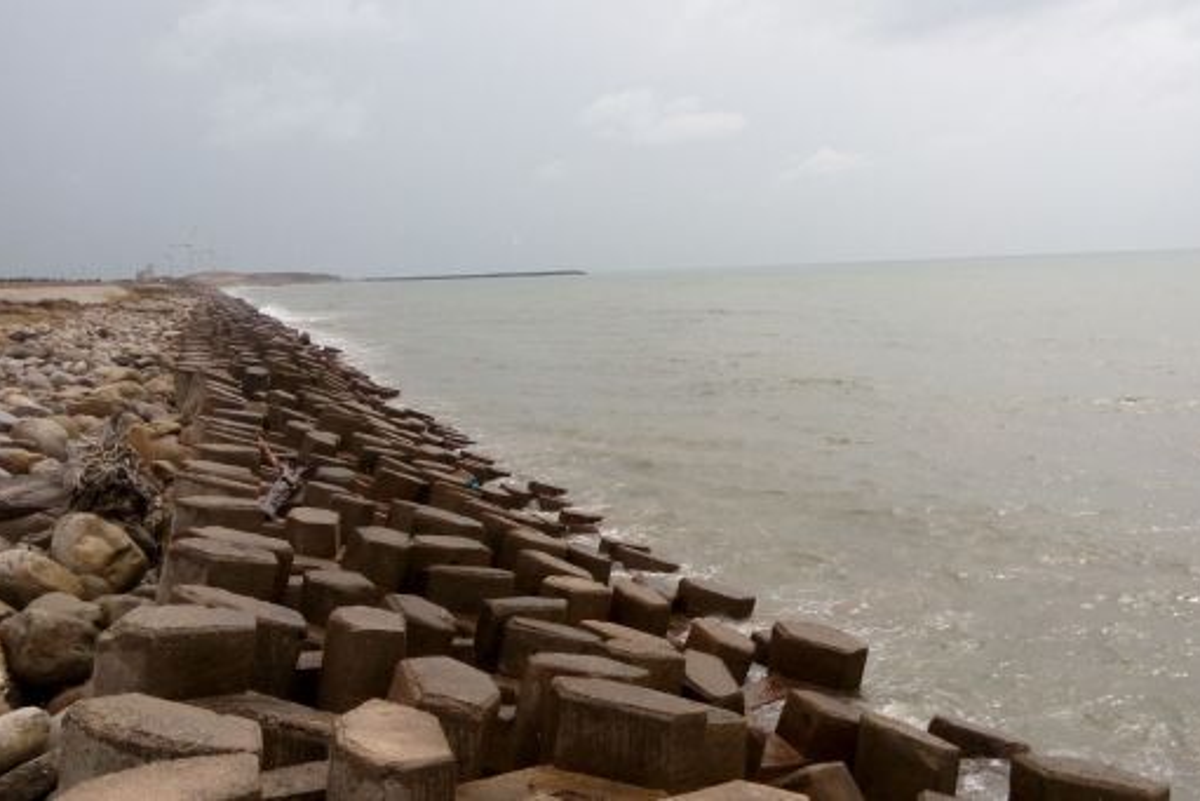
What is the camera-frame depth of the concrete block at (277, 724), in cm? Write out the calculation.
Edges: (193, 702), (331, 738)
Physical span across the view ≈ 38.2 cm
Apparent span = √((331 - 193)² + (738 - 702)²) = 143 px
Focal length ≈ 1060 px
Distance = focal length · physical span / apparent span = 1060 · 38.2 / 143 = 283.2 cm
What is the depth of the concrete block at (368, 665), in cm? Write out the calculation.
Edges: (344, 606), (344, 711)
Physical span across the view ≈ 31.7 cm
Apparent span = 711 - 606 = 105 px
Distance = focal length · physical span / apparent span = 1060 · 31.7 / 105 = 320.0 cm
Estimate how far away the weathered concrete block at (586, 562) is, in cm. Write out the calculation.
Edges: (568, 546), (611, 575)
Physical span across the view ≈ 29.2 cm
Apparent span = √((611 - 568)² + (575 - 546)²) = 52 px
Distance = focal length · physical span / apparent span = 1060 · 29.2 / 52 = 595.2 cm
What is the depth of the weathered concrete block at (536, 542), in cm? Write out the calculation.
Edges: (495, 556), (565, 542)
Physical span across the view ≈ 38.4 cm
Apparent span = √((565 - 495)² + (556 - 542)²) = 71 px
Distance = focal length · physical span / apparent span = 1060 · 38.4 / 71 = 573.3 cm
